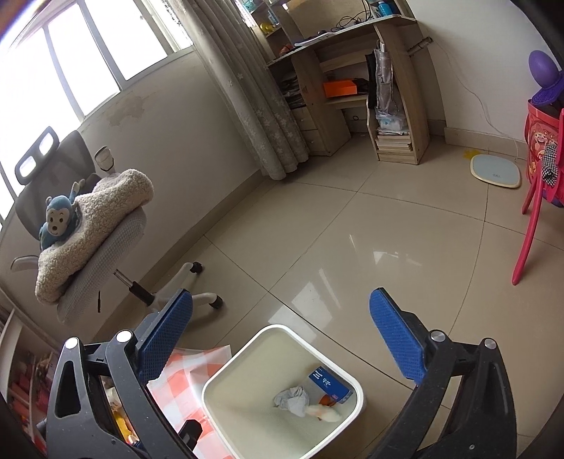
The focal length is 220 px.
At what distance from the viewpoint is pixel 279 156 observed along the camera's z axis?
123.5 cm

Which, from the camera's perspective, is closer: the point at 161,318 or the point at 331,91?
the point at 161,318

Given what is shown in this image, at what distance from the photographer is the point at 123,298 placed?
1.090 m

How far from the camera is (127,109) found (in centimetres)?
85.6

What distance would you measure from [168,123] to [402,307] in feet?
4.622

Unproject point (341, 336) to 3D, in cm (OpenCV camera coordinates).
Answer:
(16.4, 29.3, 54.0)

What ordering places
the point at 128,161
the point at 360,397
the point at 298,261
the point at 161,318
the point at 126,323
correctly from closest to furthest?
the point at 161,318, the point at 360,397, the point at 298,261, the point at 128,161, the point at 126,323

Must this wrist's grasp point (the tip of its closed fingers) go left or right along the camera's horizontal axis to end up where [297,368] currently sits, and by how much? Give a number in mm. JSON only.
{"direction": "right", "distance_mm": 34}

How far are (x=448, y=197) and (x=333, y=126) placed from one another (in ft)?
2.931

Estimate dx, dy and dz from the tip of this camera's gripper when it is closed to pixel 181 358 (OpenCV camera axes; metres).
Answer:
(-0.242, 0.269, 0.287)

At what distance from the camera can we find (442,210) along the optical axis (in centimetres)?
64.6

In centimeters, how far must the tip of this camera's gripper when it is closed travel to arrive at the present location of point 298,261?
70.0

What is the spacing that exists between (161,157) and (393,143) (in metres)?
1.265

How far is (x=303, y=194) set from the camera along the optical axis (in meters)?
1.145

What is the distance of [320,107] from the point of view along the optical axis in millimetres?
1184

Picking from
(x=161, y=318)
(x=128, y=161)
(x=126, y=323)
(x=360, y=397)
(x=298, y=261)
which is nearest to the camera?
(x=161, y=318)

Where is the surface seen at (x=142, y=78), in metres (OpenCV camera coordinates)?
(-0.820, -0.890, 0.839)

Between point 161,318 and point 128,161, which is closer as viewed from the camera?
point 161,318

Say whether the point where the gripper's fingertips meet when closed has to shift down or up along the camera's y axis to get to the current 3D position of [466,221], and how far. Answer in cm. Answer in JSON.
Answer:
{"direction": "up", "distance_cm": 6.9}

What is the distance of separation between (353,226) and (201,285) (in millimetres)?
747

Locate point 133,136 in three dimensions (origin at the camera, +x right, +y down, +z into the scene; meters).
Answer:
(-0.840, -0.533, 0.933)

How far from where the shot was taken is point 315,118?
1.187 m

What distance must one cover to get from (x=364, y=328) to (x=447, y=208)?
1.762 feet

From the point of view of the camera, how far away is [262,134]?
1.121 metres

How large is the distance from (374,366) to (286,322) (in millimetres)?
312

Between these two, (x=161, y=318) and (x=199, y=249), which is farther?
(x=199, y=249)

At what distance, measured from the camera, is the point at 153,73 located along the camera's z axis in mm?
866
